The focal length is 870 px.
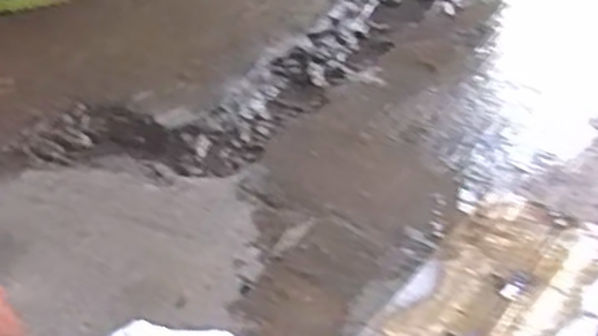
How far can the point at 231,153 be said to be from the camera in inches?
40.35

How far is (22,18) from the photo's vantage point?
4.132ft

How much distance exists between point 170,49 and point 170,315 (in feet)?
1.58

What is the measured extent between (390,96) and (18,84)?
1.566 ft

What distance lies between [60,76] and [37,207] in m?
0.26

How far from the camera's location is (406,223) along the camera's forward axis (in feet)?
2.91

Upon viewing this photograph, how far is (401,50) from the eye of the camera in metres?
1.14

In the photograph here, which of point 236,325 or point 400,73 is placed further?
point 400,73

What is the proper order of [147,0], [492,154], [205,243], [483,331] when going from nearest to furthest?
[483,331] < [205,243] < [492,154] < [147,0]

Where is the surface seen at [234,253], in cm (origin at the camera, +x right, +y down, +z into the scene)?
(-6.5, 8.5, 86.8)

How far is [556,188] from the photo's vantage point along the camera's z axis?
0.91 meters

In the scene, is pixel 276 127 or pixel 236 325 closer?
pixel 236 325

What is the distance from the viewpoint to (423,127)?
3.334 ft

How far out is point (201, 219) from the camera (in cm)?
90.6

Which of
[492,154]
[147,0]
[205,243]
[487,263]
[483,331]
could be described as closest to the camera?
[483,331]

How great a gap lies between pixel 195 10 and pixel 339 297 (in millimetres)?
589

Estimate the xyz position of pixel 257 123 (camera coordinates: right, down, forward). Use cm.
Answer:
(-5.1, -5.4, 106.8)

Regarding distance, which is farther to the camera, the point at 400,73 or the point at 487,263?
the point at 400,73

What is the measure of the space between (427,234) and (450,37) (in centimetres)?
38.0

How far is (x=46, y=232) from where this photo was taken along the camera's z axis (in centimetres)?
91.0

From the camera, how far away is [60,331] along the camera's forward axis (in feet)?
2.65

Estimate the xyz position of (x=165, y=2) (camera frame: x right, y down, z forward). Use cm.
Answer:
(-19.7, -24.5, 128.8)

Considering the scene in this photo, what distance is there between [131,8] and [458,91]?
51.2cm
